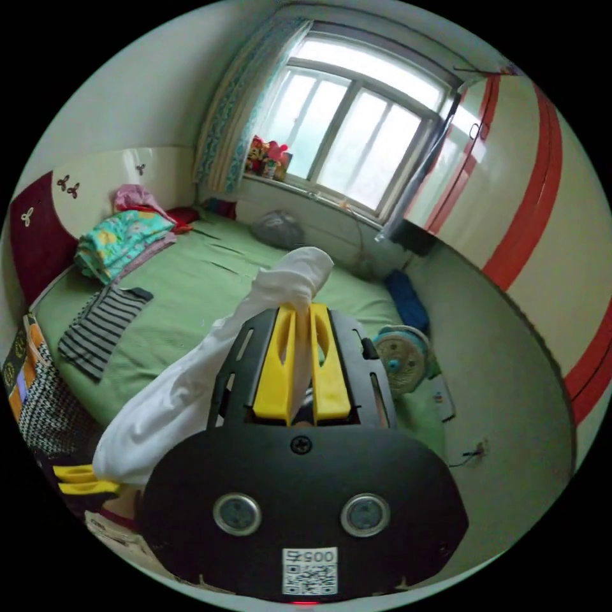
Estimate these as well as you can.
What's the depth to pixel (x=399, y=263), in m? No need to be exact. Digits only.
1.6
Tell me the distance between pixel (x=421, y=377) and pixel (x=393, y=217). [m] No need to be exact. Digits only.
1.1
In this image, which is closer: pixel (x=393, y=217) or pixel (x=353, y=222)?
pixel (x=393, y=217)
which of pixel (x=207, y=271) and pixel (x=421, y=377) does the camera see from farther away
pixel (x=207, y=271)
